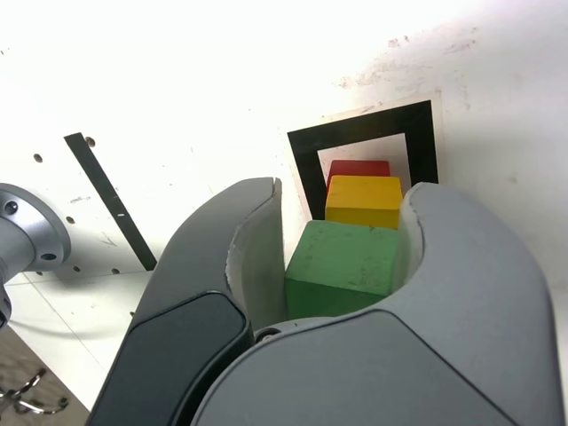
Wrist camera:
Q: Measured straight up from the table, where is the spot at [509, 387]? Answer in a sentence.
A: Measured up from the table, the spot at [509, 387] is at 20.5 centimeters.
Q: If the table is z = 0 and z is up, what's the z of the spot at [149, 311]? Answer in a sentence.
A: Measured up from the table, the spot at [149, 311] is at 19.6 centimeters.
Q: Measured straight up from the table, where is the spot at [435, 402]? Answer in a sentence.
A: Relative to the table, the height of the spot at [435, 402] is 20.9 centimeters.
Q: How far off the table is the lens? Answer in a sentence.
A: The camera is 23.9 centimeters above the table.
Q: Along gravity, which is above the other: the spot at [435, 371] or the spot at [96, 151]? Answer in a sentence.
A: The one that's higher is the spot at [435, 371].
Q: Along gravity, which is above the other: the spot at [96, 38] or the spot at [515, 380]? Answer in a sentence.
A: Of the spot at [96, 38] and the spot at [515, 380], the spot at [515, 380] is higher.
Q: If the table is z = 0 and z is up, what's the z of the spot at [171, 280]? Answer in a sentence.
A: Measured up from the table, the spot at [171, 280] is at 18.7 centimeters.
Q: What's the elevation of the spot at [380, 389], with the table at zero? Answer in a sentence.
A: The spot at [380, 389] is 20.8 centimeters above the table.
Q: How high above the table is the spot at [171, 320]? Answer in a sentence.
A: Relative to the table, the height of the spot at [171, 320] is 19.8 centimeters.
